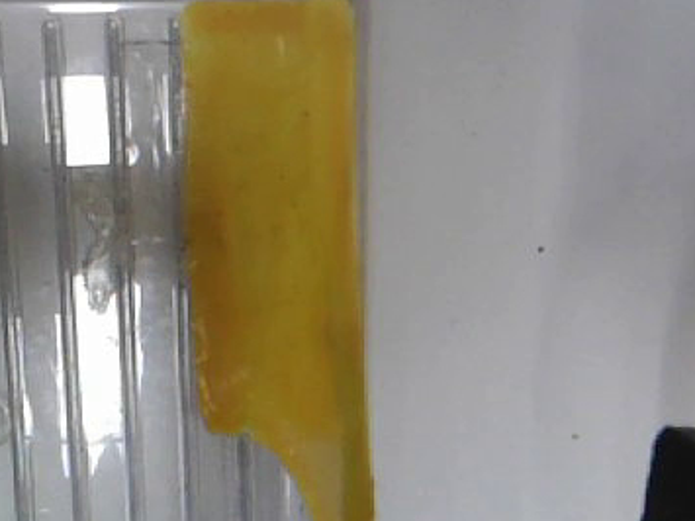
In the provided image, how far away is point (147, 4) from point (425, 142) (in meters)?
0.06

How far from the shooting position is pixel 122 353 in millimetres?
185

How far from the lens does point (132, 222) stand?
17.9 cm

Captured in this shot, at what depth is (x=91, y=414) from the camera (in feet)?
0.61

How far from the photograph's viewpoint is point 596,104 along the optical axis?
0.19 m

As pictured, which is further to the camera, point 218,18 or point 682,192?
point 682,192

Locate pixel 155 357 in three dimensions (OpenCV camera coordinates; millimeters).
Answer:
(-37, 19, 186)

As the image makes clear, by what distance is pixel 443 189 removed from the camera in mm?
186

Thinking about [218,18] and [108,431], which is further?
[108,431]

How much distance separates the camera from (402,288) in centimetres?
19.0

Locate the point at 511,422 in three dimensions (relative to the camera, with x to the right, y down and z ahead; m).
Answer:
(0.033, 0.032, 0.199)

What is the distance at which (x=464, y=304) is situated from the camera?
7.57 inches

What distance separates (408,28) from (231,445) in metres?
0.09

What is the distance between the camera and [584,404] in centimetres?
20.0

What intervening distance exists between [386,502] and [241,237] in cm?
6.7

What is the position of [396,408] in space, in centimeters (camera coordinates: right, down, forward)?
(1.0, 3.0, 19.5)

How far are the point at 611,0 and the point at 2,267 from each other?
0.405ft

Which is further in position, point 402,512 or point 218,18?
point 402,512

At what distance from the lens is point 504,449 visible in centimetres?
20.0

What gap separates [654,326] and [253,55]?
9.7 centimetres
